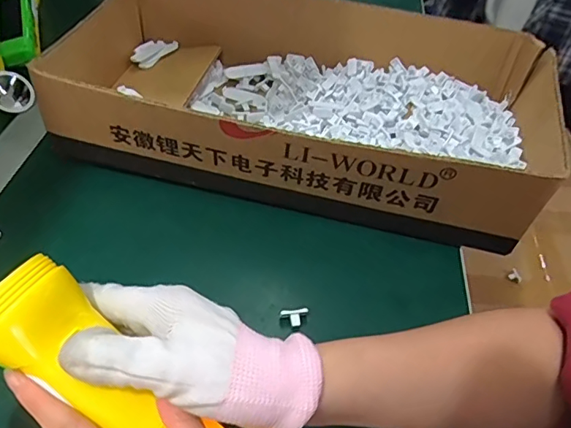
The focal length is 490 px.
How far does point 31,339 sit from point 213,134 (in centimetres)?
21.1

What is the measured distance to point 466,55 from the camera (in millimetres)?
515

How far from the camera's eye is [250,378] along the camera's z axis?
0.219m

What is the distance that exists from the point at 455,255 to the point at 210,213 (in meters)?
0.208

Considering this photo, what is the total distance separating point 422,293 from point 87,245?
27.2 cm

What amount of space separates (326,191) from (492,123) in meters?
0.185

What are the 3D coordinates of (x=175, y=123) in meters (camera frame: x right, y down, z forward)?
(-0.086, -0.071, 0.384)

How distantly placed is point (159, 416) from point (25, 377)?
0.064 m

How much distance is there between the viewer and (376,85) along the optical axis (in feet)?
1.716

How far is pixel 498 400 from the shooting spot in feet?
0.902

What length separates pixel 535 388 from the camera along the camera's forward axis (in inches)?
10.83

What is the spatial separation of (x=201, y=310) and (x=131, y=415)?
0.059m

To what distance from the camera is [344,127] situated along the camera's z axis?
0.496 metres

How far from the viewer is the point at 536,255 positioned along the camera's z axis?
26.91 inches

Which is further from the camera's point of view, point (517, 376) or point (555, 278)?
point (555, 278)

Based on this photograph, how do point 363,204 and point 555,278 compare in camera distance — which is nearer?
point 363,204

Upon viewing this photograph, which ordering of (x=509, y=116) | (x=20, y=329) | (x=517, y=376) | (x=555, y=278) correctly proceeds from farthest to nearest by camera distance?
(x=555, y=278) → (x=509, y=116) → (x=517, y=376) → (x=20, y=329)

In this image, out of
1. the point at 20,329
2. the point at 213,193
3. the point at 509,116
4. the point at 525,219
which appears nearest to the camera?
the point at 20,329

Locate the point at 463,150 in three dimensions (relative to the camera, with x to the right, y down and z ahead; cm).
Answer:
(15.0, -5.4, 42.4)

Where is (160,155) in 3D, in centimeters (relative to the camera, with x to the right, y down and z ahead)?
(-10.6, -5.0, 41.4)

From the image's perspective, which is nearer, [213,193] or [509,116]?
[213,193]

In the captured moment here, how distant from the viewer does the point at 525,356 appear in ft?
0.905

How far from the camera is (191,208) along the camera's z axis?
42.4 centimetres
